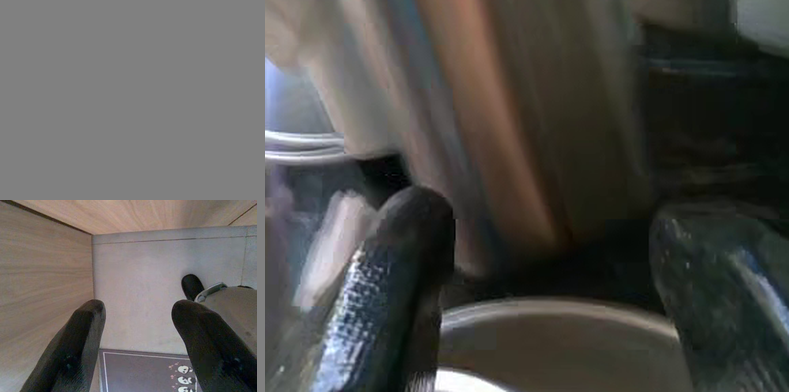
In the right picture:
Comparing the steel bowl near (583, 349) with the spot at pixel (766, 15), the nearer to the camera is the steel bowl near (583, 349).
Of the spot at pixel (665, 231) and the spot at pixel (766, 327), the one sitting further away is the spot at pixel (665, 231).
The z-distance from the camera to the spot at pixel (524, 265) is 252 millimeters.
